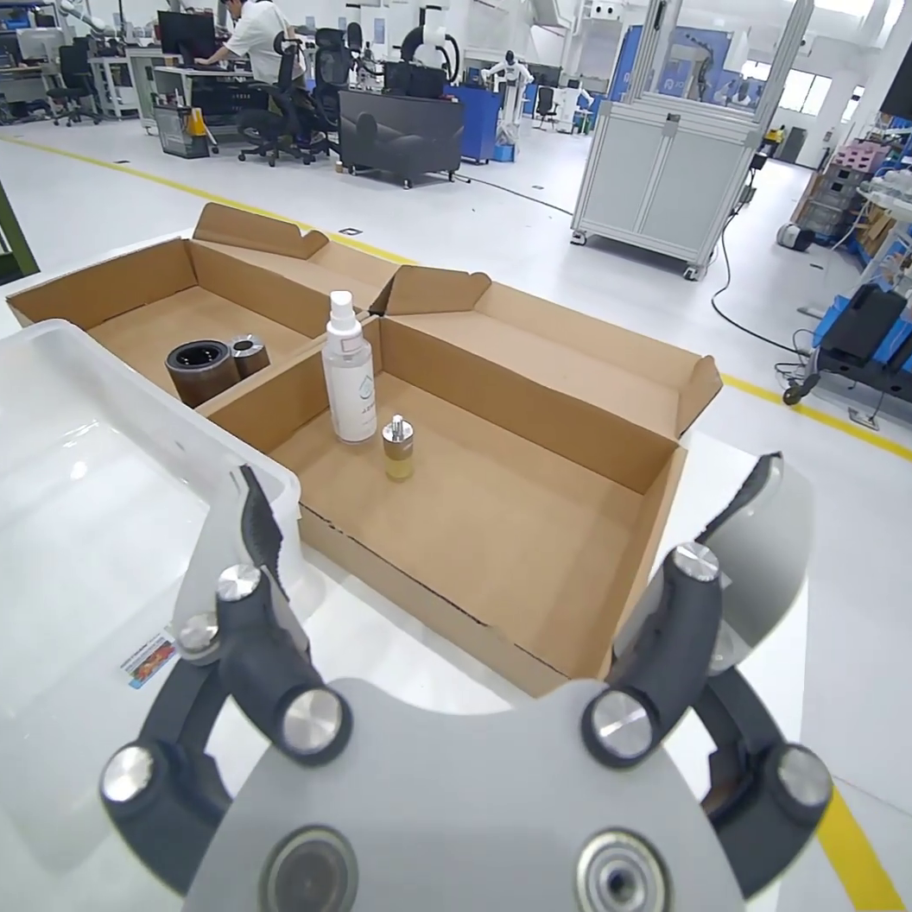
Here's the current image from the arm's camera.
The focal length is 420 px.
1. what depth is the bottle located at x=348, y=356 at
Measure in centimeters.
32.4
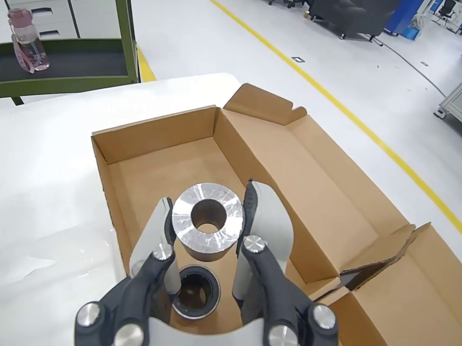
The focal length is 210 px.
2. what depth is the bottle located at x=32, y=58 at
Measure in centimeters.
74.3
